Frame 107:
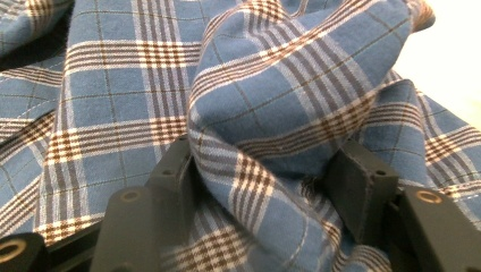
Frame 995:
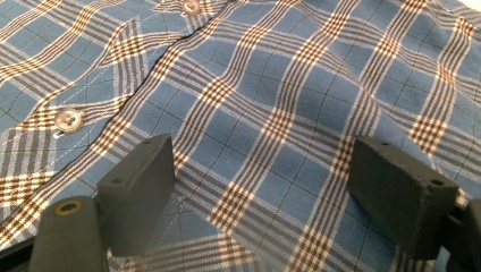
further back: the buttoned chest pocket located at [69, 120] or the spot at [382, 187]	the buttoned chest pocket located at [69, 120]
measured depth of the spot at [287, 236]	9 cm
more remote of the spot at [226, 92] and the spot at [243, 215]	the spot at [226, 92]
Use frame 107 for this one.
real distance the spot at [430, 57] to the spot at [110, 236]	20 cm
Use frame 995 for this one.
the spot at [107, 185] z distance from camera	6 cm
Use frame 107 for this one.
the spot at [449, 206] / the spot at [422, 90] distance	11 cm
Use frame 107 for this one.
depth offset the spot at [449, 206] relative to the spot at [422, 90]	-9 cm
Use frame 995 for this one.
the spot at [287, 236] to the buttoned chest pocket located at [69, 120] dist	11 cm
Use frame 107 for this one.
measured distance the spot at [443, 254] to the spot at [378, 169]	3 cm
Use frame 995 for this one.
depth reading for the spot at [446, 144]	10 cm
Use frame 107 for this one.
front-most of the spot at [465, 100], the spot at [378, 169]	the spot at [378, 169]
